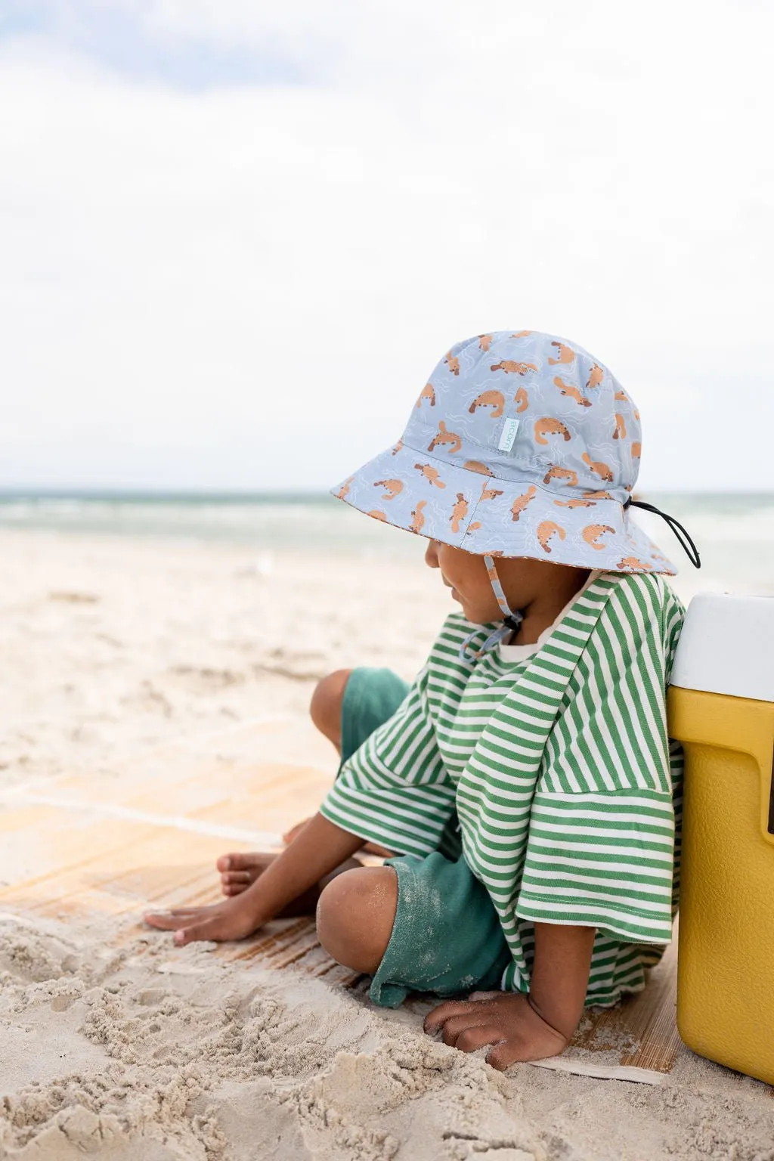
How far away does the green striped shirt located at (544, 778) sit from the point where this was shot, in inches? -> About 43.2 inches.
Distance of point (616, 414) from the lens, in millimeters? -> About 1125 millimeters.
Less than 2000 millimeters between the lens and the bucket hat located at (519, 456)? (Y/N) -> Y.
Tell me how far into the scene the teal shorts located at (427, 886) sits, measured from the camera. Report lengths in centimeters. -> About 115.2 centimeters.
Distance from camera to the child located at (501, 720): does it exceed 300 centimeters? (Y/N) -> N.
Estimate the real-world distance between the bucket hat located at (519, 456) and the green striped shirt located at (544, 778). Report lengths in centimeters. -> About 26.7 centimeters.
